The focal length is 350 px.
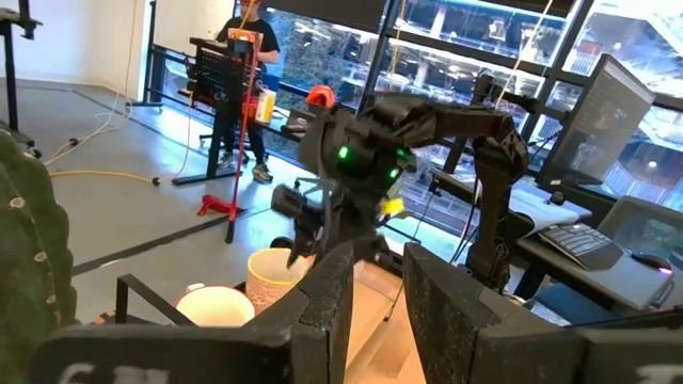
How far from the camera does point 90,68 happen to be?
442.5cm

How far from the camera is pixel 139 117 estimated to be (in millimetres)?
4251

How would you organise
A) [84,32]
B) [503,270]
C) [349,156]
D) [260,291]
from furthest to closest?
1. [84,32]
2. [503,270]
3. [260,291]
4. [349,156]

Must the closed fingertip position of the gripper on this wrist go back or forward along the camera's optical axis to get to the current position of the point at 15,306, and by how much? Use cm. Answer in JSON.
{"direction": "forward", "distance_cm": 7.6}

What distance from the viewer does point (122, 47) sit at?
4.420m

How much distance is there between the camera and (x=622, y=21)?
8.804ft

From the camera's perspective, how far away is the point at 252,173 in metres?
3.669

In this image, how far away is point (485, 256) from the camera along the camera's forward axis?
0.714 metres

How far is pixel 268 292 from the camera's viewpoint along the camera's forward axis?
1.562 ft

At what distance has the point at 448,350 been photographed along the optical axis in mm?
70

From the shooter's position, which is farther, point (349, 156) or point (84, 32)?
point (84, 32)

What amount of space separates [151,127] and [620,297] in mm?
4607

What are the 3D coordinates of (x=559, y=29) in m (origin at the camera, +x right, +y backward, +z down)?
(1.825, -2.900, -1.412)

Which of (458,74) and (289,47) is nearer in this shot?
(458,74)

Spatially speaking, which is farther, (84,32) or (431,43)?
(84,32)

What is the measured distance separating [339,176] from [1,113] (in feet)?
13.545

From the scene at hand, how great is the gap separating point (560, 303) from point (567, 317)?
0.068 m

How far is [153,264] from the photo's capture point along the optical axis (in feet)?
6.622

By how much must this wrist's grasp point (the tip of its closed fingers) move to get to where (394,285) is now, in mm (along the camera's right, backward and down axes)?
(106, -697, 191)

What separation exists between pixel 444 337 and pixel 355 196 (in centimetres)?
34.7

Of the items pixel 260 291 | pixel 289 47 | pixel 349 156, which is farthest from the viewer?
pixel 289 47

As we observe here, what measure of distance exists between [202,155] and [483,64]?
303.5 cm

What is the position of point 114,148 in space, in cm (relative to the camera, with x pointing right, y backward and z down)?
(-224.5, -334.0, -45.6)

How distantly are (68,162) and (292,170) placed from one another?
2011 millimetres

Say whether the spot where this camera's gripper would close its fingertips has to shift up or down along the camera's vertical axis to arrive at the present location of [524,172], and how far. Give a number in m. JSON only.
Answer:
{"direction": "up", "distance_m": 0.057}

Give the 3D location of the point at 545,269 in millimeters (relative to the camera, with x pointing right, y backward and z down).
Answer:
(625, -1066, 230)

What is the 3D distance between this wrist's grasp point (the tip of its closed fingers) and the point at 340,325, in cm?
4.0
